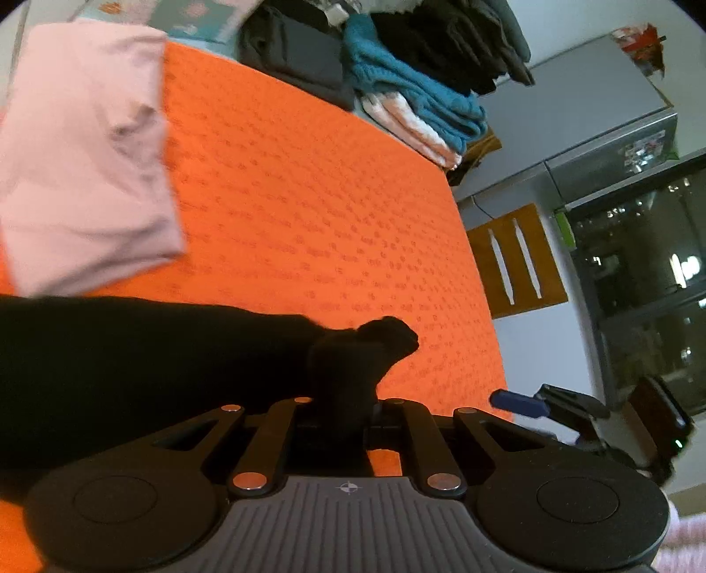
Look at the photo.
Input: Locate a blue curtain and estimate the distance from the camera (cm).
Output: I'd need a view that shows the blue curtain, and this one doesn't.
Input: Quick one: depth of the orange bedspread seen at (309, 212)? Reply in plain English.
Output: I'd estimate 35.1 cm.
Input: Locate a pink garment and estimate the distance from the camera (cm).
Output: (84, 159), 15.3 cm
